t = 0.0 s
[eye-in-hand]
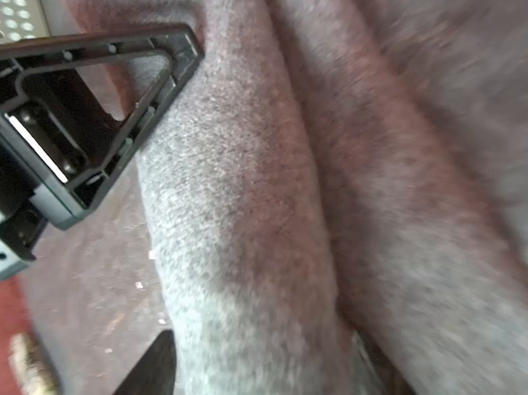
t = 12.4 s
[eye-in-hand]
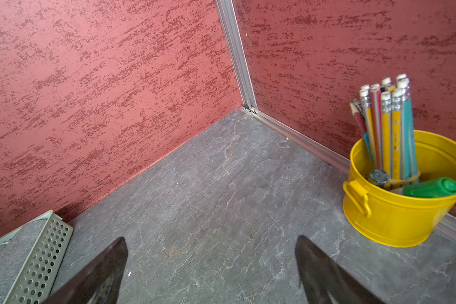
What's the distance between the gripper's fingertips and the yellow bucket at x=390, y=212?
The yellow bucket at x=390, y=212 is 0.221 metres away.

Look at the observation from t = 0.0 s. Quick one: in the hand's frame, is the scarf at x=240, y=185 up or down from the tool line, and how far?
Shift 0.029 metres up to line up.

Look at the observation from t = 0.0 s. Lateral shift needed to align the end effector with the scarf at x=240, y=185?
Something like 0.007 metres to the left.

